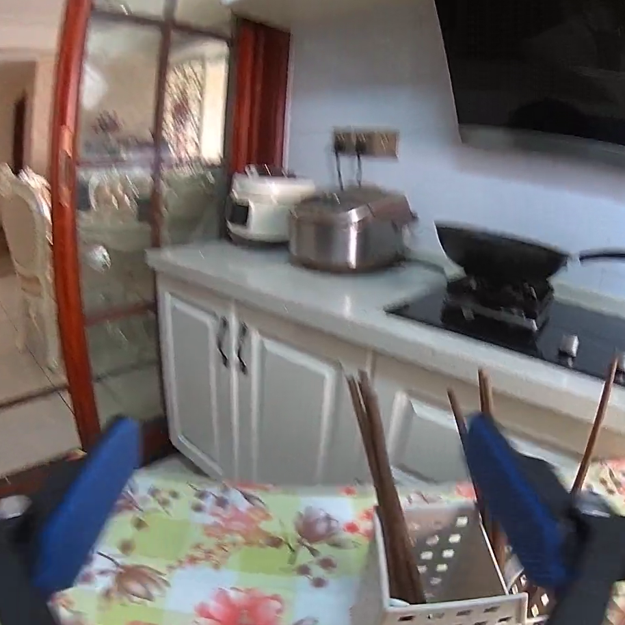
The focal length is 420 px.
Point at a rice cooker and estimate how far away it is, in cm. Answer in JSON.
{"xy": [262, 200], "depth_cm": 124.2}
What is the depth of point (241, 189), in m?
1.283
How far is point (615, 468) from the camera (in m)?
0.452
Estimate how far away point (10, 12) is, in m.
2.614
